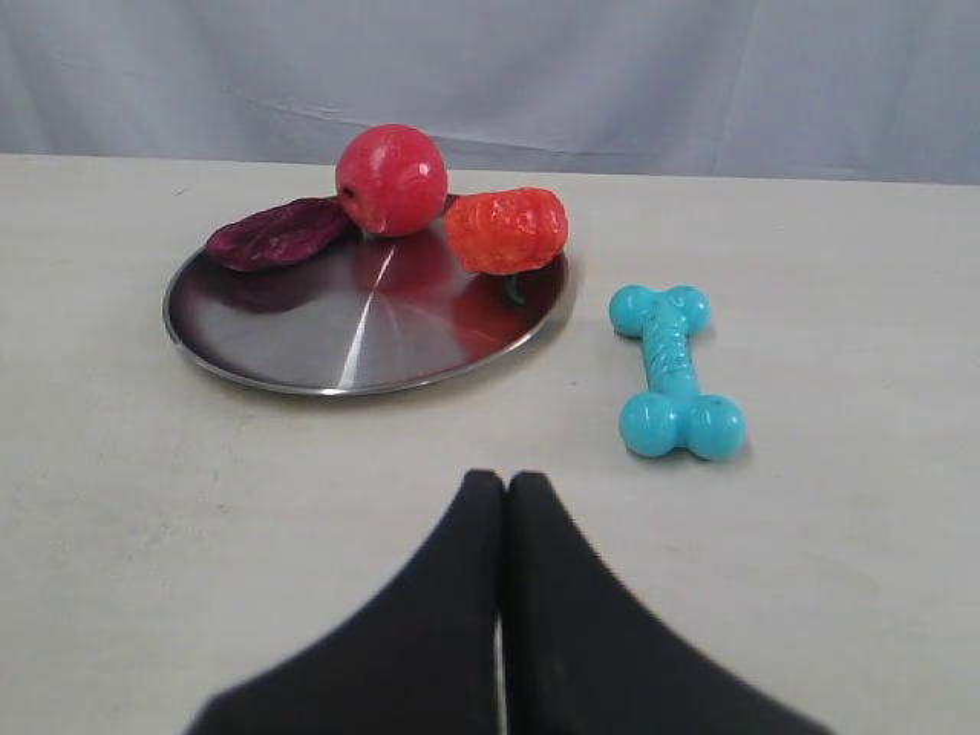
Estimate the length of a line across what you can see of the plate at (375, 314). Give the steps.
True size ≈ 24.4 cm
Opposite edges: (170, 335), (566, 289)
Size in pixels = √((566 − 170)² + (335 − 289)²) = 399 px
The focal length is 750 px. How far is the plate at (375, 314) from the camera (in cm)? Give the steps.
Depth = focal length × true size / size in pixels = 750 × 24.4 / 399 = 45.9 cm
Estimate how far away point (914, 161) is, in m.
0.980
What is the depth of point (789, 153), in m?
1.007
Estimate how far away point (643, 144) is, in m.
1.035
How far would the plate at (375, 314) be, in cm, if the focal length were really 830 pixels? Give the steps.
Depth = focal length × true size / size in pixels = 830 × 24.4 / 399 = 50.8 cm
